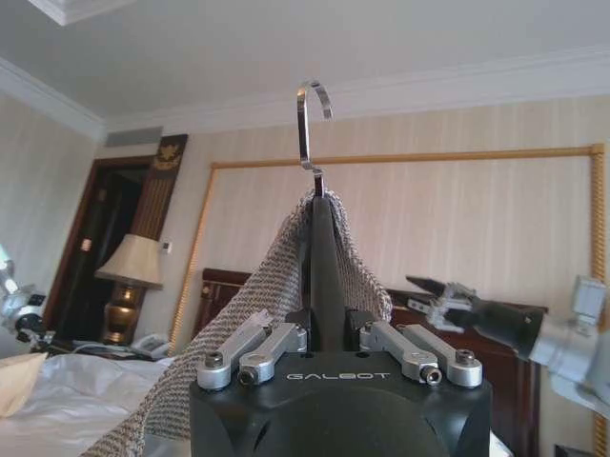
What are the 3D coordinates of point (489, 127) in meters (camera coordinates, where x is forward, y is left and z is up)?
(2.031, -0.991, 0.581)

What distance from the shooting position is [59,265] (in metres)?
3.357

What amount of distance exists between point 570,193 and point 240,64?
80.99 inches

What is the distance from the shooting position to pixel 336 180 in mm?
2350

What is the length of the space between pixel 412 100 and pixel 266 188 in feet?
3.563

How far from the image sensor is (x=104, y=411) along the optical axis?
3.612ft

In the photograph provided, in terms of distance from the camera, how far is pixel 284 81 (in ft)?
8.483

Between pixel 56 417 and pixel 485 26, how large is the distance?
235.8 cm

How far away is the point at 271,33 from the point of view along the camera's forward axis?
2.157 metres

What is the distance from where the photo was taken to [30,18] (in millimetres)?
2384

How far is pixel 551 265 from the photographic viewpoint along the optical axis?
1.728 m

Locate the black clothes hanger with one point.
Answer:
(322, 276)

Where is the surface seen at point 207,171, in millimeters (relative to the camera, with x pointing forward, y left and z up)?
(2869, 763, 475)

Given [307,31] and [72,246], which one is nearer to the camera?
[307,31]

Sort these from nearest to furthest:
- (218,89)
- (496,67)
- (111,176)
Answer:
(496,67), (218,89), (111,176)

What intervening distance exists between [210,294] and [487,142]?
187.6 centimetres

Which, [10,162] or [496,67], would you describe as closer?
[496,67]

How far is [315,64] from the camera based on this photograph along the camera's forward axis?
2354mm
